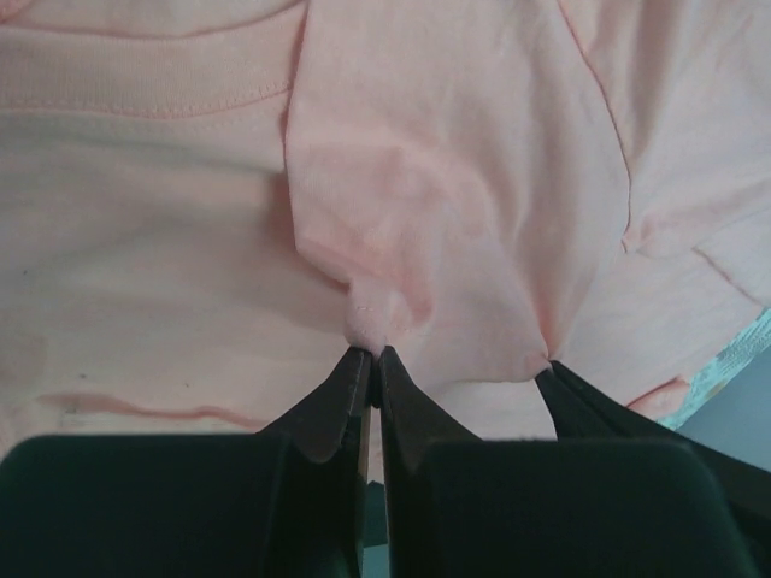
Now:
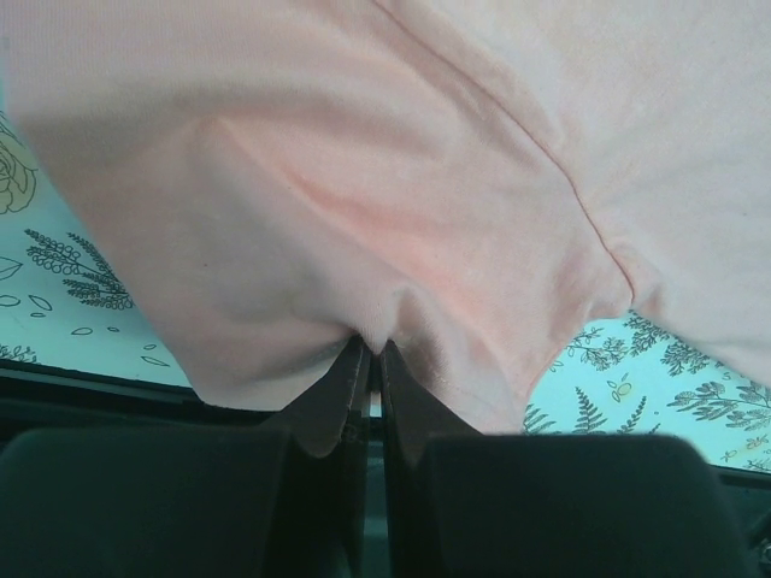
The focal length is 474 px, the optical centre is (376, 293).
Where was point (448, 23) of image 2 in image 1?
[399, 173]
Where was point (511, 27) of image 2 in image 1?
[436, 177]
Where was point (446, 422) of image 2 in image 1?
on the gripper
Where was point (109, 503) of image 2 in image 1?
on the gripper
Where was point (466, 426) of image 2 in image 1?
on the gripper
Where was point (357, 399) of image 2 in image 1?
on the gripper
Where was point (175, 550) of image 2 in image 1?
on the gripper
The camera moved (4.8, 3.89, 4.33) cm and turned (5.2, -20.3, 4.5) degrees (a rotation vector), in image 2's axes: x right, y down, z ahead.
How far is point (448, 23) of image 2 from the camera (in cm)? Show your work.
In image 1: (399, 173)
Lens distortion: small
Without the rotation = (399, 173) rotated by (-5.2, 20.3, -4.5) degrees = (567, 202)
Parallax in y = 202 - 23 = 179 px
Pixels from centre = 202 - 293 = -91 px
Depth = (focal length · move down - pixels from centre · move ahead) / parallax = (474 · 3.89 - (-91) · 4.33) / 179 = (1843.86 - (-394.03)) / 179 = 2237.89 / 179 = 12.5 cm
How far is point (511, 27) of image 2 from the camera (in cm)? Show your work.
In image 1: (436, 177)
Lens distortion: small
Without the rotation = (436, 177) rotated by (-5.2, 20.3, -4.5) degrees = (611, 200)
Parallax in y = 200 - 27 = 173 px
Pixels from centre = 200 - 293 = -93 px
Depth = (focal length · move down - pixels from centre · move ahead) / parallax = (474 · 3.89 - (-93) · 4.33) / 173 = (1843.86 - (-402.69)) / 173 = 2246.55 / 173 = 13.0 cm
